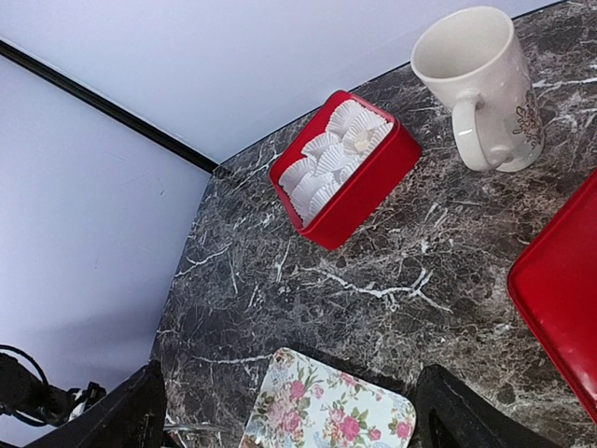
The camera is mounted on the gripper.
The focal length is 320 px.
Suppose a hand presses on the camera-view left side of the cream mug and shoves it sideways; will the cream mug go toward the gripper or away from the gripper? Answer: away from the gripper
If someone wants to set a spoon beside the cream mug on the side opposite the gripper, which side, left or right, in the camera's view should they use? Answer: right
